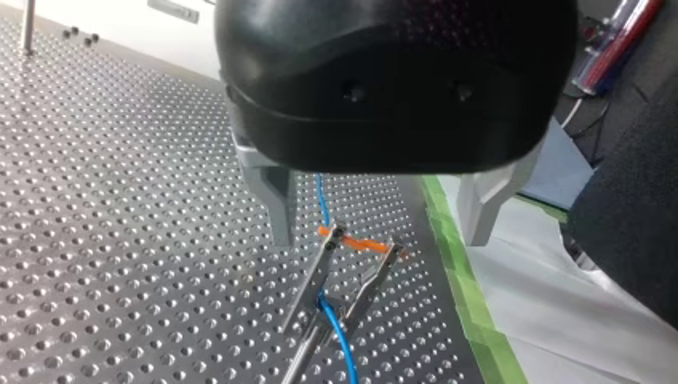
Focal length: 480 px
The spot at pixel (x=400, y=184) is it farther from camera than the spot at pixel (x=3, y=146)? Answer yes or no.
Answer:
Yes
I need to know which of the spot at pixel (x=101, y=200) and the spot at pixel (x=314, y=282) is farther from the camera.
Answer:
spot at pixel (x=101, y=200)
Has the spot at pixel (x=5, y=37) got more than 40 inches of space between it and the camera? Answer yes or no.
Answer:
No
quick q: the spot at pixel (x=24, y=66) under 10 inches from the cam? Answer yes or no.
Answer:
No
